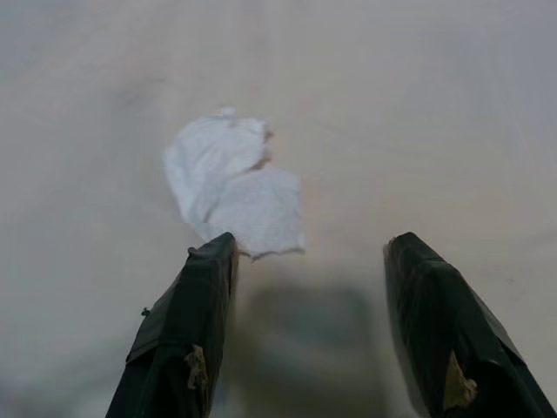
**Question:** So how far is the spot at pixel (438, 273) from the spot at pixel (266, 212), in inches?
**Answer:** ~2.2in

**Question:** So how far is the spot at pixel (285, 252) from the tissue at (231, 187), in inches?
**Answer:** ~1.2in

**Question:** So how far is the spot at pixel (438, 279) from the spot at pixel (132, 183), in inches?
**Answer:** ~4.1in

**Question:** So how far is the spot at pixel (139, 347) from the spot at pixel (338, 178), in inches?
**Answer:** ~3.1in

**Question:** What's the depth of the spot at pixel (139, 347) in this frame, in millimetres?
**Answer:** ~68mm

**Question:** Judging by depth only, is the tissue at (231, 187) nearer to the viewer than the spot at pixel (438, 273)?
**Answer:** No

